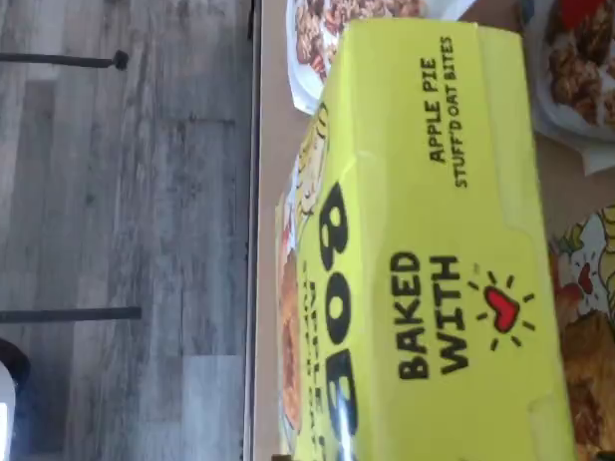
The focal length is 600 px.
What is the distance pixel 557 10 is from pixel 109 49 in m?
0.974

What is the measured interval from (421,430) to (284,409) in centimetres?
12.3

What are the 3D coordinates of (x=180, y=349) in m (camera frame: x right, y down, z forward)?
(-0.203, 0.191, 0.965)

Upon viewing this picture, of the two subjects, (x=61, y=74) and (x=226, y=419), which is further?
(x=61, y=74)

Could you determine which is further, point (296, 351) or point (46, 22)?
point (46, 22)

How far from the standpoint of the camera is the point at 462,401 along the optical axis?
0.424 ft

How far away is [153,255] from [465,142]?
0.912 meters

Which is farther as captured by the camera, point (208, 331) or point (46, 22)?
point (46, 22)

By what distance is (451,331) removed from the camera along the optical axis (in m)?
0.133

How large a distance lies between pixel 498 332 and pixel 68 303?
0.943m

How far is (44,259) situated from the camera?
98.8 centimetres

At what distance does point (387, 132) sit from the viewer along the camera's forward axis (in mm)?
146

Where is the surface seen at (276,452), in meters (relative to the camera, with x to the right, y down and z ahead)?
(-0.014, 0.097, 0.262)

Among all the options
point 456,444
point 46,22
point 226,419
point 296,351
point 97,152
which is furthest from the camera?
point 46,22

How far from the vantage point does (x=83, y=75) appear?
1.094 meters

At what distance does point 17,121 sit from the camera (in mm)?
1056

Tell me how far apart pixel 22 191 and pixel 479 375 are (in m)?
1.031

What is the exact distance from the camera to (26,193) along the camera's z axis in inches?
40.09

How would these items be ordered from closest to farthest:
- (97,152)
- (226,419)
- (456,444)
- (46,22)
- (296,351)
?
1. (456,444)
2. (296,351)
3. (226,419)
4. (97,152)
5. (46,22)

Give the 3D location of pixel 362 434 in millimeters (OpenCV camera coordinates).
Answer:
(12, 45, 132)

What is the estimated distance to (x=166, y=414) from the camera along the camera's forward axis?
3.060ft

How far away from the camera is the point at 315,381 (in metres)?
0.174
